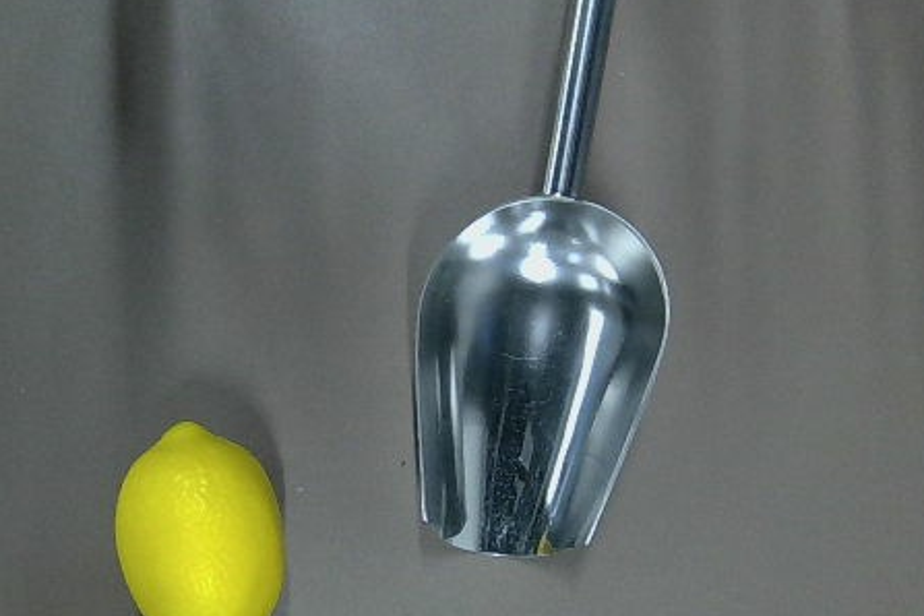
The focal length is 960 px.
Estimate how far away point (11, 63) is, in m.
0.405
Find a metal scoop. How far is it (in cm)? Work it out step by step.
Location: (544, 300)
Opposite edges: (441, 255), (654, 255)
Size in the image = 654 - 441 = 213 px
Physical size ≈ 8.1 cm
Distance = focal length · physical size / size in the image = 960 · 8.1 / 213 = 36.5 cm
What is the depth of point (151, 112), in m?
0.406
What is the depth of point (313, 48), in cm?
40.6
